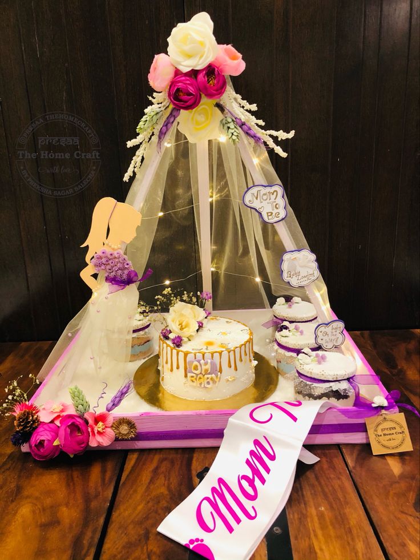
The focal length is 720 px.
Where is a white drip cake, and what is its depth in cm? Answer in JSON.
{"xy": [209, 361], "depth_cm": 109.9}
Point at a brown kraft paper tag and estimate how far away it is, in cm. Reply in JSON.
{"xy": [388, 434], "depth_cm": 103.4}
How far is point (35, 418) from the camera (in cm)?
104.2
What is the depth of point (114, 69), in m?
1.347
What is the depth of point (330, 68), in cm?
134.9
